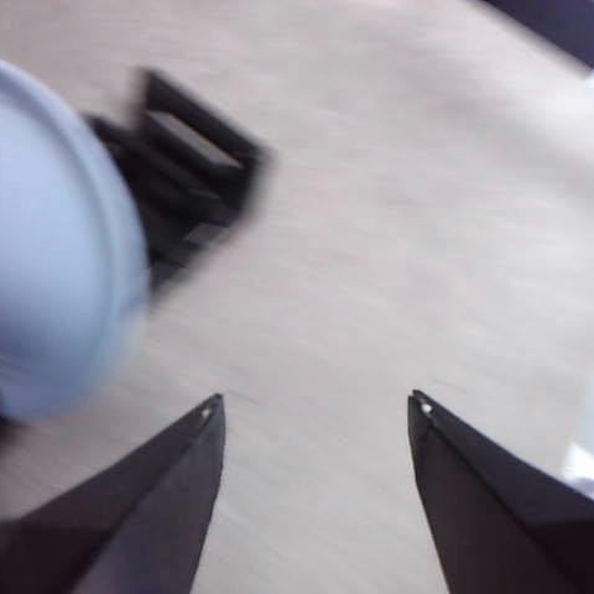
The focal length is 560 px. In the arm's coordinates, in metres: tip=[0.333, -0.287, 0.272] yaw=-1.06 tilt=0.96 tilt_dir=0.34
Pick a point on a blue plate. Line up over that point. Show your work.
Blue plate: pixel (16, 223)
Where the gripper would land: (222, 572)
Offset right in the picture ~ -0.130 m
Offset up in the picture ~ 0.145 m
Picture right, in the arm's axes = (cos(yaw), sin(yaw)) = (cos(-1.06), sin(-1.06)) = (0.489, -0.872)
Picture up, in the arm's axes = (-sin(yaw), cos(yaw)) = (0.872, 0.489)
Move = offset right * picture right + offset up * picture up = -0.130 * (0.489, -0.872) + 0.145 * (0.872, 0.489) = (0.063, 0.184) m
New position = tip + move = (0.333, -0.287) + (0.063, 0.184) = (0.396, -0.103) m
Distance to move = sqrt(0.063**2 + 0.184**2) = 0.194 m
Lined up before moving (within 0.02 m)? 0.194 >= 0.02, so no
